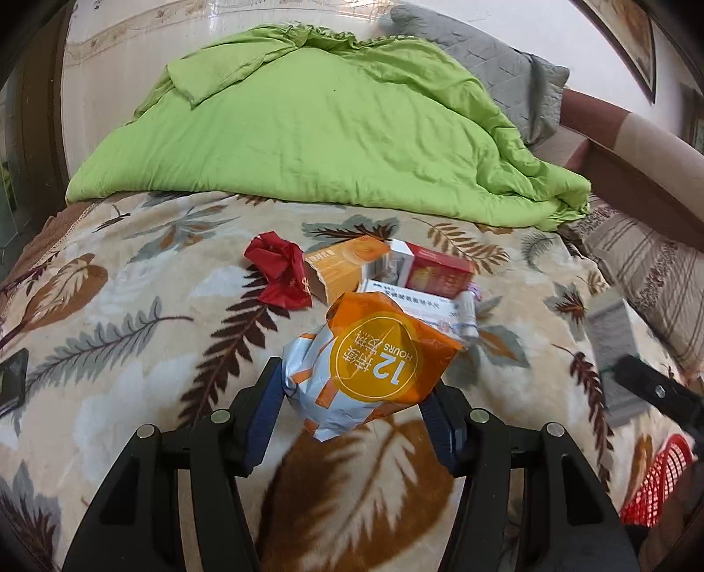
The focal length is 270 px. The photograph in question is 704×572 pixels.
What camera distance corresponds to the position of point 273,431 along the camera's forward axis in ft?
0.525

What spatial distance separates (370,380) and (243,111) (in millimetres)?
506

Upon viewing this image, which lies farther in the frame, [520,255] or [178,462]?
[520,255]

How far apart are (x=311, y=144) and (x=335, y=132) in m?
0.064

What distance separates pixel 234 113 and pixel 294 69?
17.4 cm

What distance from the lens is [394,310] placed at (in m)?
0.103

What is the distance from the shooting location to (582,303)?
34.9 centimetres

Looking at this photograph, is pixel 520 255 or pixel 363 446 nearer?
pixel 363 446

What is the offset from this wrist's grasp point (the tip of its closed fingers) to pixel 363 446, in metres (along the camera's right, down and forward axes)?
(0.009, 0.069, 0.032)

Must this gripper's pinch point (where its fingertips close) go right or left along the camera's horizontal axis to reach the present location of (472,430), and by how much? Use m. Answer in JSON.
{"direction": "right", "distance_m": 0.038}

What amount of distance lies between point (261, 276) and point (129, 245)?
213mm

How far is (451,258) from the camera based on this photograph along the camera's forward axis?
0.263 m

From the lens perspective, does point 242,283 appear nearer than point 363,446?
No

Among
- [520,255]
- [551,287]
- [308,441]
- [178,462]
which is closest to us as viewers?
[178,462]

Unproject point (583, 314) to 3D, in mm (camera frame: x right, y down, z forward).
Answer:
(386, 36, 325)

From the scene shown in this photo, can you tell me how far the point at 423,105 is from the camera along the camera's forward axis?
1.705 feet

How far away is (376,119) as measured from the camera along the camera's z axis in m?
0.475

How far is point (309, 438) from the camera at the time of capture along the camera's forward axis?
0.162m

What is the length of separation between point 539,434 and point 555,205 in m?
0.730

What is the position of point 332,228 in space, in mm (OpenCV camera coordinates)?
(-27, -94, 386)

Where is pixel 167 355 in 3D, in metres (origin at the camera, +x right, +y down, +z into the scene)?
(-0.146, 0.050, 0.177)

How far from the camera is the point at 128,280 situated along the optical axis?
0.233 m

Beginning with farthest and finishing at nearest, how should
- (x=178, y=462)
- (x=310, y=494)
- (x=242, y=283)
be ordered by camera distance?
(x=242, y=283), (x=310, y=494), (x=178, y=462)

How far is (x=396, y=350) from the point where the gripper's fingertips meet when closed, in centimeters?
4.0

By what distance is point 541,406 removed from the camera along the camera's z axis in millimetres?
192

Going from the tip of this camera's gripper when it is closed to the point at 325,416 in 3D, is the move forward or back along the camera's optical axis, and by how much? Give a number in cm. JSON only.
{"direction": "back", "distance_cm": 3.1}

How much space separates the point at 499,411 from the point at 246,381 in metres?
0.209
